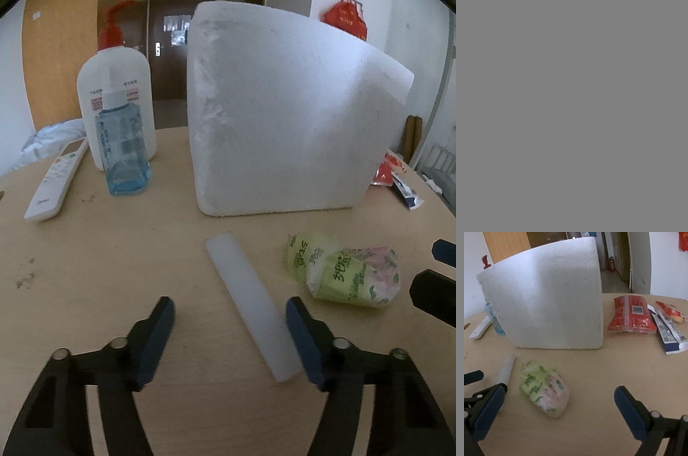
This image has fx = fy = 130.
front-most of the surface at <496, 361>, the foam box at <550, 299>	the foam box at <550, 299>
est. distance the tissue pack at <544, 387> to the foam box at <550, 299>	10.8cm
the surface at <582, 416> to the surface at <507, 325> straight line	18.1cm
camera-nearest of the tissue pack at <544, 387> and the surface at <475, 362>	the tissue pack at <544, 387>
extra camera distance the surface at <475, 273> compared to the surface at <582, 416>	85.2cm
